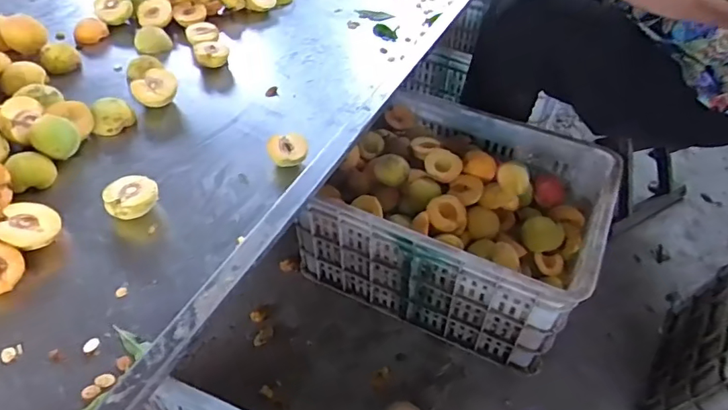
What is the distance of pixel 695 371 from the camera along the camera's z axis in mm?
778

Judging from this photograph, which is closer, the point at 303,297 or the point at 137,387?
the point at 137,387

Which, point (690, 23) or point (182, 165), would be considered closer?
point (182, 165)

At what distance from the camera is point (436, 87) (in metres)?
1.208

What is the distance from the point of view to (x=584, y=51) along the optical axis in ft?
3.487

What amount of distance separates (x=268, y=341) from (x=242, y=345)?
47 mm

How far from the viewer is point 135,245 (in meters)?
0.605

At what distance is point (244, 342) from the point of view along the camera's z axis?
0.933 metres

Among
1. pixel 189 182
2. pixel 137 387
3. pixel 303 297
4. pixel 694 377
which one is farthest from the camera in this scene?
pixel 303 297

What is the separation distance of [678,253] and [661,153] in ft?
0.765

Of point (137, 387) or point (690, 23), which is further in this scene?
point (690, 23)

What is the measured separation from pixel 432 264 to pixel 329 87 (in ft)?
1.122

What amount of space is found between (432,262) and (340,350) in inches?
10.24

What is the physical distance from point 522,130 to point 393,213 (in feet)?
1.010

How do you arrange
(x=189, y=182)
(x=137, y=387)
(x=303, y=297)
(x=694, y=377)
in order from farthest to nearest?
(x=303, y=297)
(x=694, y=377)
(x=189, y=182)
(x=137, y=387)

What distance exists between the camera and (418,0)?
104.9 cm

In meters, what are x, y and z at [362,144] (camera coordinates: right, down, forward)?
(-0.003, -0.117, 0.972)

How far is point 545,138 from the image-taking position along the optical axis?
95.5 cm

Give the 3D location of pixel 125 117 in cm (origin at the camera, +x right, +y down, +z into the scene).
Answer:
(-34.0, -12.5, 71.4)

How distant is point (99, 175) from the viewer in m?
0.669

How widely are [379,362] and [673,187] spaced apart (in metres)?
0.849

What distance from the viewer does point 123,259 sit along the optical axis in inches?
23.34

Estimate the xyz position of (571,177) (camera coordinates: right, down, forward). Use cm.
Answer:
(40.5, -5.4, 97.5)
